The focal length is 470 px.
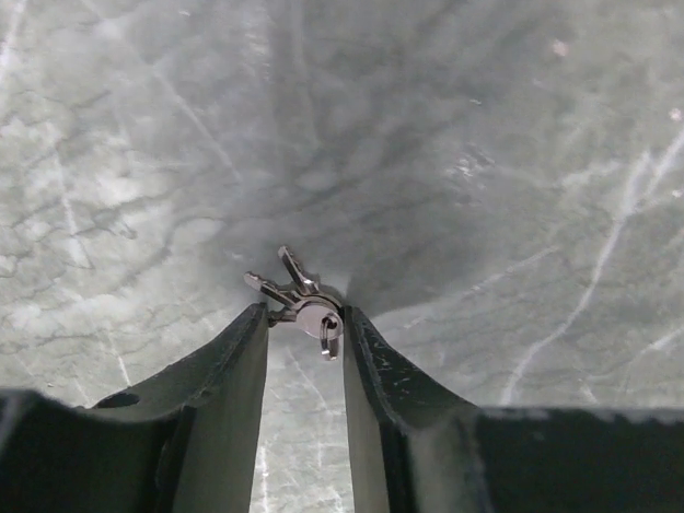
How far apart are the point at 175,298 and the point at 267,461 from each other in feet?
0.303

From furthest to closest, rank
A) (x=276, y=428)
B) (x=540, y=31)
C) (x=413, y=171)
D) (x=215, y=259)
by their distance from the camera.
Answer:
(x=276, y=428) → (x=215, y=259) → (x=413, y=171) → (x=540, y=31)

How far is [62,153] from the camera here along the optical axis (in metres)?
0.127

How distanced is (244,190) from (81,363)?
105mm

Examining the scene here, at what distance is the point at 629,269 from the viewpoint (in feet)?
0.442

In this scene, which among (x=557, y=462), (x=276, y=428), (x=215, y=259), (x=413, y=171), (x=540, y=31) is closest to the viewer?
(x=557, y=462)

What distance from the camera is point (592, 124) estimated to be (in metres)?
0.113

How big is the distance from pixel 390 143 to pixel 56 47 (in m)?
0.084

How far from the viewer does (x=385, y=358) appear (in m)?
0.098

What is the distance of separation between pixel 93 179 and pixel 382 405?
105mm

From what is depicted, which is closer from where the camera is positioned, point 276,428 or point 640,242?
point 640,242

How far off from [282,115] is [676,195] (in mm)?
101

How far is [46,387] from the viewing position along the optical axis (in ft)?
0.612

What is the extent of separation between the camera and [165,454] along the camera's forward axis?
0.166ft

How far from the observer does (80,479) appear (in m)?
0.039

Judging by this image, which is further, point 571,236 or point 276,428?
point 276,428

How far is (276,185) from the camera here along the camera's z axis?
0.128 m

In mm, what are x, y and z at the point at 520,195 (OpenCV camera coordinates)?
(46, -16, 124)

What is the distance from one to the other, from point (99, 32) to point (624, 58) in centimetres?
11.9

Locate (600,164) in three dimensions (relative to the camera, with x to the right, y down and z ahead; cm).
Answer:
(6.4, -2.3, 11.8)

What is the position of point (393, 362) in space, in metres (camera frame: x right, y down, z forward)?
(0.010, 0.022, 0.097)

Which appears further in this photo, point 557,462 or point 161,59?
point 161,59

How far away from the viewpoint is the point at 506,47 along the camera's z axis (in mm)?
105
